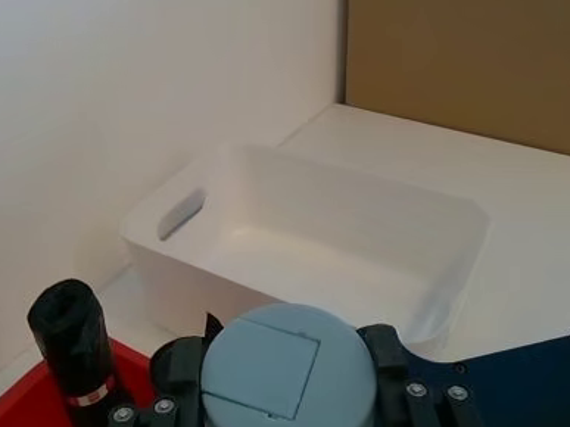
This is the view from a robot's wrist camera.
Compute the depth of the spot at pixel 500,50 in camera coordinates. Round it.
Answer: Around 0.81 meters
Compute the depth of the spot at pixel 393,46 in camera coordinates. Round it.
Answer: Around 0.89 meters
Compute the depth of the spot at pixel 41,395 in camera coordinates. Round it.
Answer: Around 0.45 meters
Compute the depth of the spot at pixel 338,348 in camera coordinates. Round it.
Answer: Around 0.17 meters
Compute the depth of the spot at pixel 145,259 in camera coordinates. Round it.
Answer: Around 0.51 meters
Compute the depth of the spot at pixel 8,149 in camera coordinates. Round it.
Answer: Around 0.47 meters
